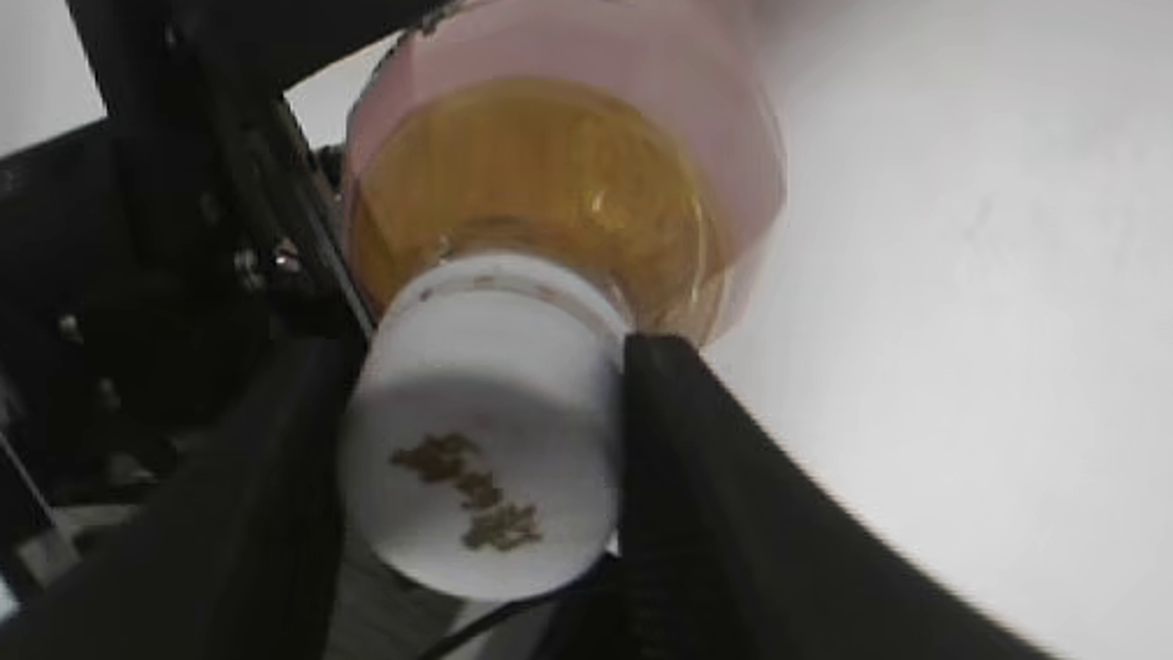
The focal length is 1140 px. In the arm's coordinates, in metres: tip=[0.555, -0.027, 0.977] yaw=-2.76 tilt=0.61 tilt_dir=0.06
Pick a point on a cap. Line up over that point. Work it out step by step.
Cap: pixel (479, 456)
Where the gripper would land: (486, 424)
Gap right in the picture ≈ 0.001 m
Gap up in the picture ≈ -0.002 m
Picture right, in the arm's axes = (cos(yaw), sin(yaw)) = (cos(-2.76), sin(-2.76)) = (-0.928, -0.372)
Picture up, in the arm's axes = (-sin(yaw), cos(yaw)) = (0.372, -0.928)
Move = gap right × picture right + gap up × picture up = 0.001 × (-0.928, -0.372) + (-0.002) × (0.372, -0.928) = (-0.002, 0.001) m
Target = tip + move = (0.555, -0.027) + (-0.002, 0.001) = (0.553, -0.026) m
Distance to move = √((-0.002)² + 0.001²) = 0.002 m
Lined up already (within 0.02 m)? 0.002 < 0.02, so yes
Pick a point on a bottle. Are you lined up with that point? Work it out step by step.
Bottle: pixel (560, 191)
Where the gripper would land: (486, 424)
Gap right in the picture ≈ -0.009 m, ignoring height (the point only appears right of the landing spot because of the viewpoint)
Gap up in the picture ≈ 0.018 m
Picture right, in the arm's axes = (cos(yaw), sin(yaw)) = (cos(-2.76), sin(-2.76)) = (-0.928, -0.372)
Picture up, in the arm's axes = (-sin(yaw), cos(yaw)) = (0.372, -0.928)
Move = gap right × picture right + gap up × picture up = -0.009 × (-0.928, -0.372) + 0.018 × (0.372, -0.928) = (0.015, -0.013) m
Target = tip + move = (0.555, -0.027) + (0.015, -0.013) = (0.570, -0.040) m
Distance to move = √(0.015² + (-0.013)²) = 0.01985 m
Lined up (within 0.02 m)? 0.01985 < 0.02, so yes
